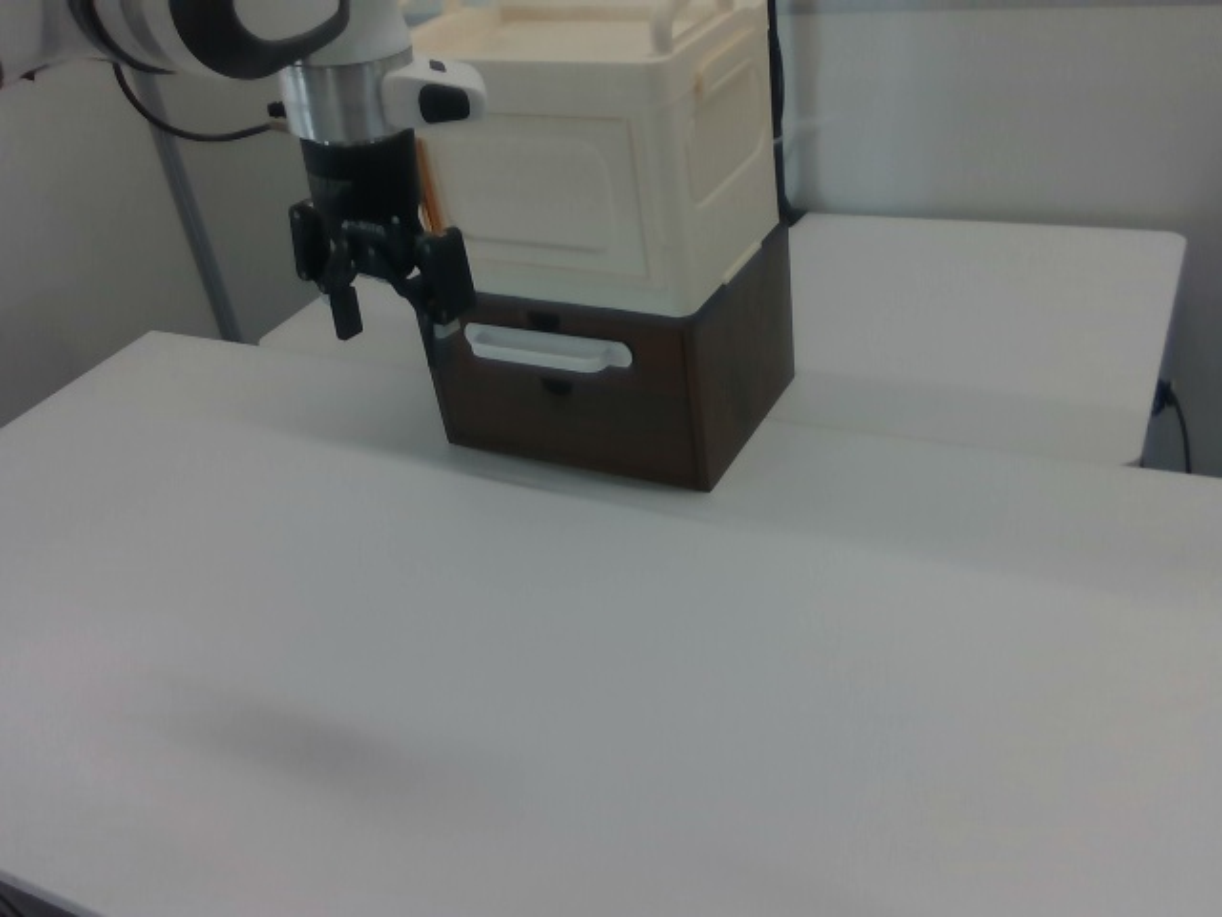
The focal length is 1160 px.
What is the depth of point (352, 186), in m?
0.759
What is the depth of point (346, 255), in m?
0.815
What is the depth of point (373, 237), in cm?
80.2
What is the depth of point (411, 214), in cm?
78.8
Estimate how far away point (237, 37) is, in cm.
62.9
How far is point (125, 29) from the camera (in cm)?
65.1
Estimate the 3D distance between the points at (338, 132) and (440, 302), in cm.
12.9
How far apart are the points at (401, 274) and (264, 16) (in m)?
0.208
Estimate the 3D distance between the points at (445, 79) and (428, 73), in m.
0.011
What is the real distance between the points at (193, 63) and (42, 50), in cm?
10.0
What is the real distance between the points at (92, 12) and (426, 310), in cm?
26.8
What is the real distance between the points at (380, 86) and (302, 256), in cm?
17.4
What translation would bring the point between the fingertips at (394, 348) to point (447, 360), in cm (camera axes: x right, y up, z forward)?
4.4, -1.1, -3.1
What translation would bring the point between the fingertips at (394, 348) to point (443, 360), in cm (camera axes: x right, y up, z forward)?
4.2, -1.2, -3.6
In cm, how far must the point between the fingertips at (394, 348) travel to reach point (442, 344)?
6.0
